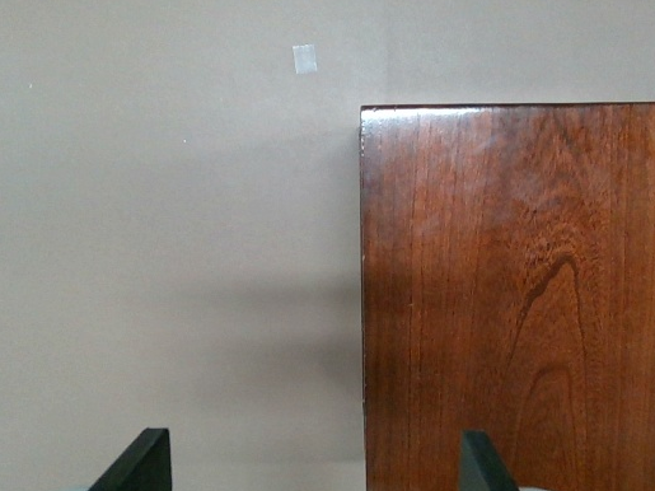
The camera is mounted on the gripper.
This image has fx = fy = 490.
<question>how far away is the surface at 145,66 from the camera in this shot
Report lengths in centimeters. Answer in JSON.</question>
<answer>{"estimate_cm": 56.3}</answer>
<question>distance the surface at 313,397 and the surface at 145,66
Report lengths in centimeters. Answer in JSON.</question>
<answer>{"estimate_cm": 43.7}</answer>
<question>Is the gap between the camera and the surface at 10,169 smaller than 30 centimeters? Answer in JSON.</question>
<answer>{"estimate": false}</answer>
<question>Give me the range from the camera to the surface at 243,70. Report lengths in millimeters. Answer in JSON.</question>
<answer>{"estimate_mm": 559}</answer>
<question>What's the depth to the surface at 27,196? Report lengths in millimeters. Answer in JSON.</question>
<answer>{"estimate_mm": 592}</answer>
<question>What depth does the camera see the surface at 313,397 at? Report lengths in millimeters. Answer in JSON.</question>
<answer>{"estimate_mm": 616}</answer>
